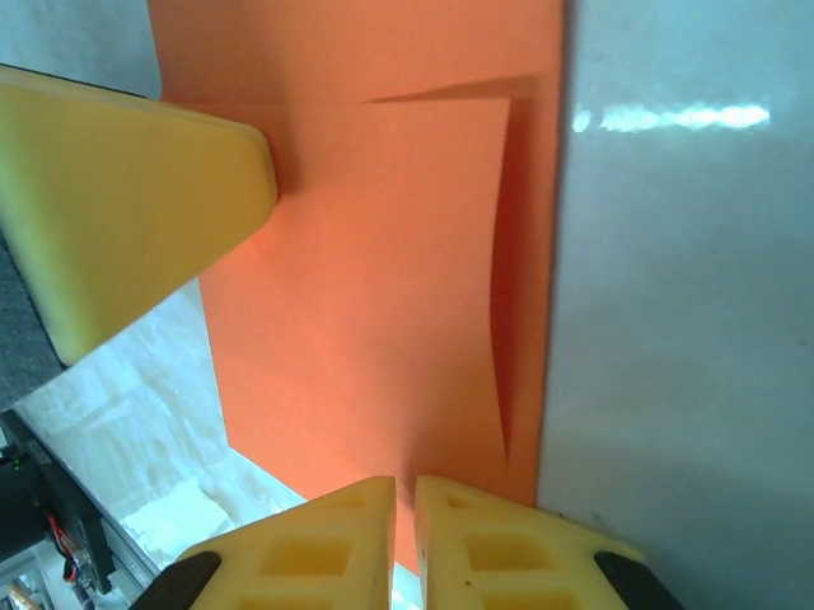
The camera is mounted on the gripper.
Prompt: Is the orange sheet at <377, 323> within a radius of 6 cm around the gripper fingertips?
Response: yes

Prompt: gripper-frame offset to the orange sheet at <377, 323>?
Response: 0.6 cm left, then 3.3 cm up, then 0.9 cm forward

